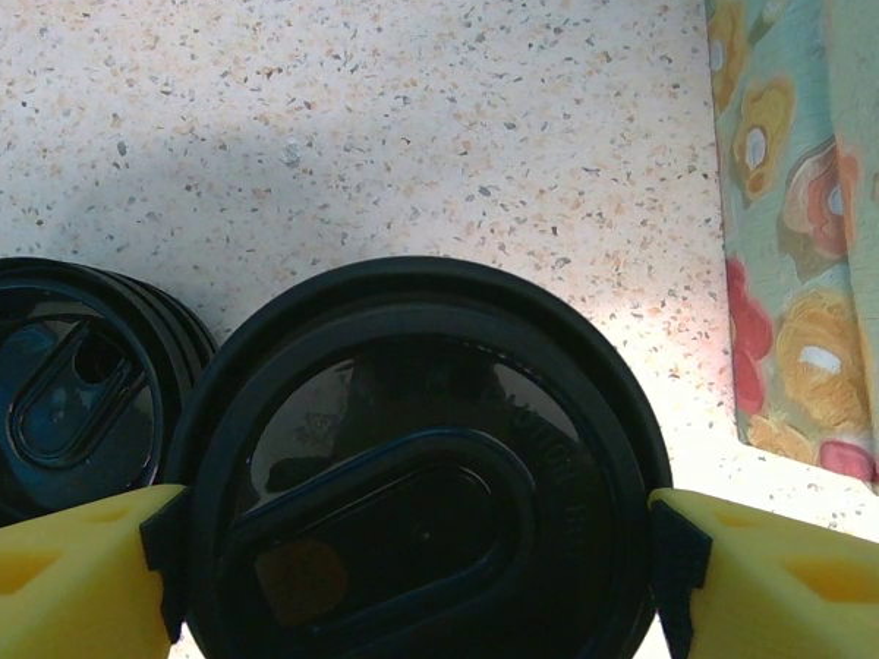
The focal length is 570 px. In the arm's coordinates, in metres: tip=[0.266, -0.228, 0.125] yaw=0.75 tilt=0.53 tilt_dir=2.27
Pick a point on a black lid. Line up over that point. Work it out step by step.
Black lid: at (410, 456)
Going straight down, the gripper lands at: (417, 514)
Gap right in the image ~ -0.002 m
Gap up in the image ~ 0.010 m
Image right, in the arm's axes = (cos(yaw), sin(yaw)) = (cos(0.75), sin(0.75)) = (0.732, 0.682)
Image up, in the arm's axes = (-sin(yaw), cos(yaw)) = (-0.682, 0.732)
Move = gap right * image right + gap up * image up = -0.002 * (0.732, 0.682) + 0.010 * (-0.682, 0.732) = (-0.008, 0.006) m
Goal = tip + move = (0.266, -0.228) + (-0.008, 0.006) = (0.258, -0.222) m
Length of the move = sqrt((-0.008)**2 + 0.006**2) = 0.010 m
Lined up to begin with (within 0.02 m)? 0.010 < 0.02, so yes
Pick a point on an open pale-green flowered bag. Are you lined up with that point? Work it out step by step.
Open pale-green flowered bag: at (791, 220)
Going straight down, the gripper lands at: (417, 514)
Gap right in the image ~ 0.113 m
Gap up in the image ~ 0.064 m
Image right, in the arm's axes = (cos(yaw), sin(yaw)) = (cos(0.75), sin(0.75)) = (0.732, 0.682)
Image up, in the arm's axes = (-sin(yaw), cos(yaw)) = (-0.682, 0.732)
Move = gap right * image right + gap up * image up = 0.113 * (0.732, 0.682) + 0.064 * (-0.682, 0.732) = (0.039, 0.124) m
Goal = tip + move = (0.266, -0.228) + (0.039, 0.124) = (0.305, -0.104) m
Length of the move = sqrt(0.039**2 + 0.124**2) = 0.130 m
Lined up (within 0.02 m)? 0.130 >= 0.02, so no
